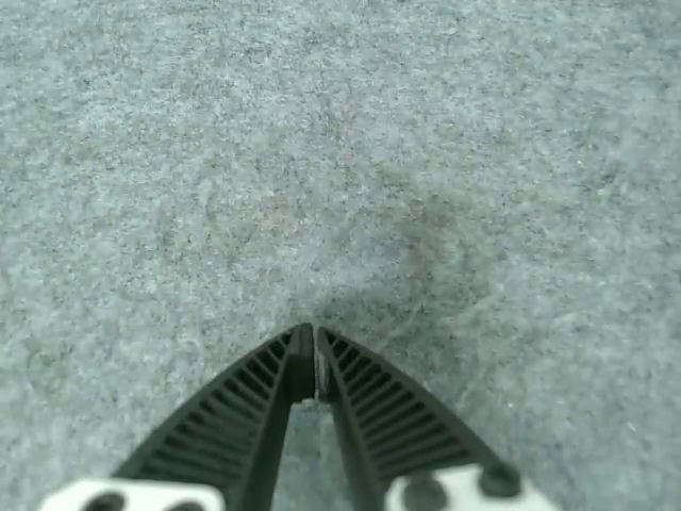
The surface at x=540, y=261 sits 7.0 inches from the camera.
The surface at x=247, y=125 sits 7.8 inches from the camera.
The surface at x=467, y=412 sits 6.1 inches from the camera.
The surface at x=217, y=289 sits 6.7 inches from the camera.
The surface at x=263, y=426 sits 3.6 inches from the camera.
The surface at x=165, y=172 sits 7.4 inches from the camera.
